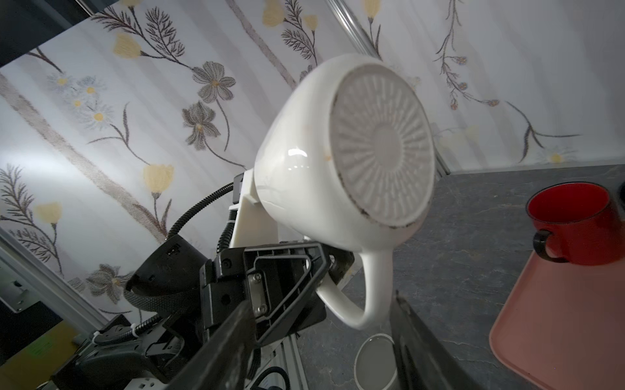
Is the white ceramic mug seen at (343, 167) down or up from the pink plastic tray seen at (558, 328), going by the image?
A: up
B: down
A
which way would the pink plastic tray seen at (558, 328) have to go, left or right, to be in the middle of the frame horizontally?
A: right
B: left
B
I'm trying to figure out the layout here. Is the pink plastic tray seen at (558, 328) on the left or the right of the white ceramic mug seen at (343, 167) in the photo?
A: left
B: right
B
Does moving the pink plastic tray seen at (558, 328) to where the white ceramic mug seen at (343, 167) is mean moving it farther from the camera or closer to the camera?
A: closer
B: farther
A
